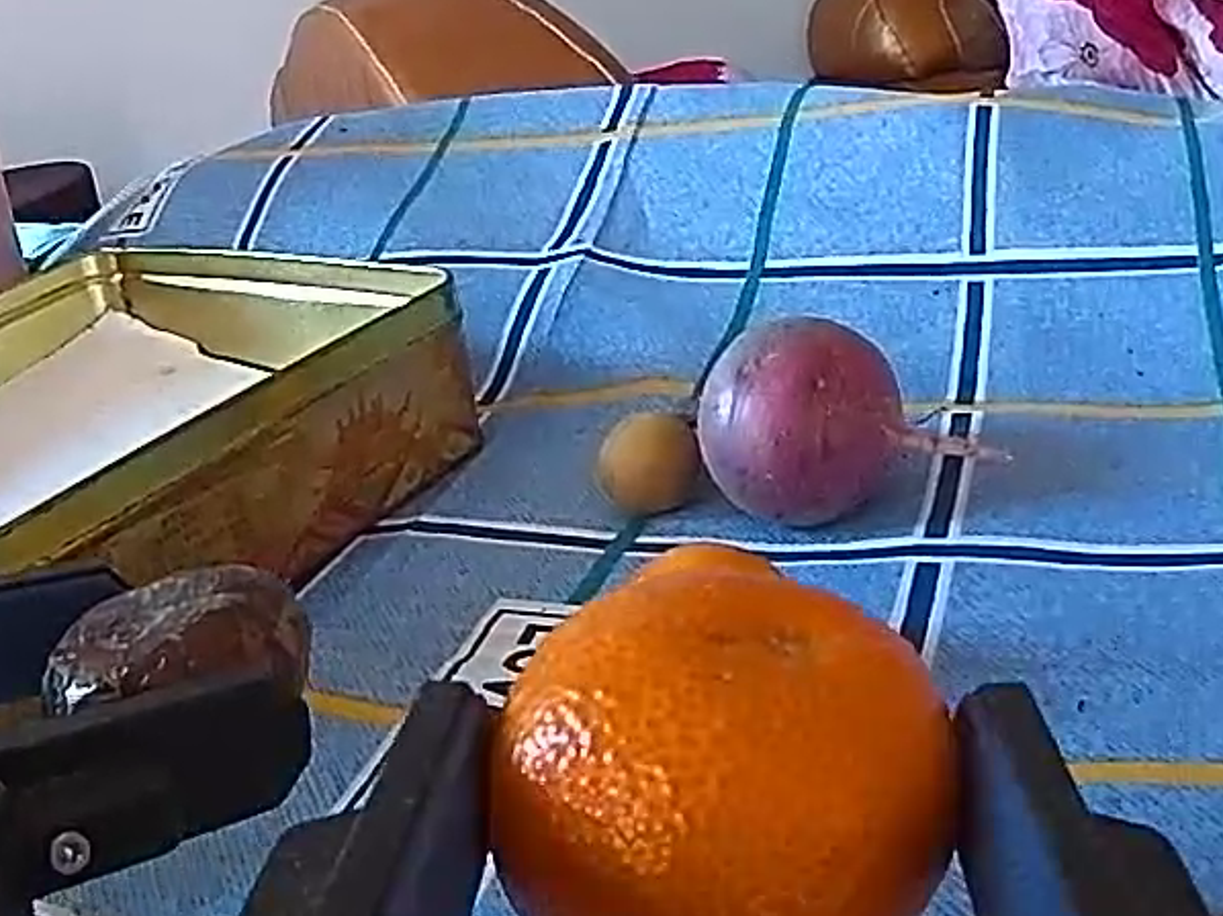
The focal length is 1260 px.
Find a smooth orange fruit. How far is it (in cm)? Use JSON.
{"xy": [727, 775], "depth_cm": 10.0}
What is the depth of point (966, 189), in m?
0.432
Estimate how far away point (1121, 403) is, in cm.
34.8
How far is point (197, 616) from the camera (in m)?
0.150
